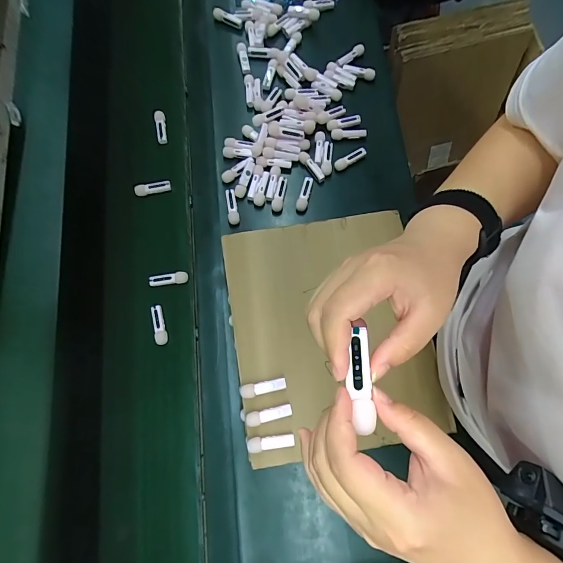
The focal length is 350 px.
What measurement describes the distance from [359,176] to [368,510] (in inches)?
23.05

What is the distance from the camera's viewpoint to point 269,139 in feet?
2.131

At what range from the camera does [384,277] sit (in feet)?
0.708

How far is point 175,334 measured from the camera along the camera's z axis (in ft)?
1.938

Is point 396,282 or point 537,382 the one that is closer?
point 396,282

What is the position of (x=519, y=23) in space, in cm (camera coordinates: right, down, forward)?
(51.3, -55.7, 76.5)

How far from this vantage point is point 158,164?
66.6 centimetres

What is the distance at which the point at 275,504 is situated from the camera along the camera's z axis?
1.716ft

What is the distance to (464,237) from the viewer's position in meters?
0.256

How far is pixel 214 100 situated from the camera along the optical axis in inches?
27.86

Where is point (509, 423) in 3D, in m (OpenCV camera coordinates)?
(0.184, 0.114, 0.286)

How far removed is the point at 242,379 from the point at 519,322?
36.5 centimetres

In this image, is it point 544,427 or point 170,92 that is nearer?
point 544,427

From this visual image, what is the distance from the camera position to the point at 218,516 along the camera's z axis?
0.510 m

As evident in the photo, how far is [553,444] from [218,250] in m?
0.509

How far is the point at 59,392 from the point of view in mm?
532

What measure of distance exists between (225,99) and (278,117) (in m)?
0.130

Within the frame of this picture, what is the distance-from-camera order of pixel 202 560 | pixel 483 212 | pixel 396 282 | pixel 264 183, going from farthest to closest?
1. pixel 264 183
2. pixel 202 560
3. pixel 483 212
4. pixel 396 282

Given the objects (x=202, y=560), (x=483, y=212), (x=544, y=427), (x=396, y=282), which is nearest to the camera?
(x=396, y=282)

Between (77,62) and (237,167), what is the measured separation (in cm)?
41.2

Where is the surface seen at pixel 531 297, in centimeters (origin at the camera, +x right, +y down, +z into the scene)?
(17.4, 1.1, 24.6)

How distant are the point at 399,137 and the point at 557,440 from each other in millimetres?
580

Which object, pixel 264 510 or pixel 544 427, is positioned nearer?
pixel 544 427
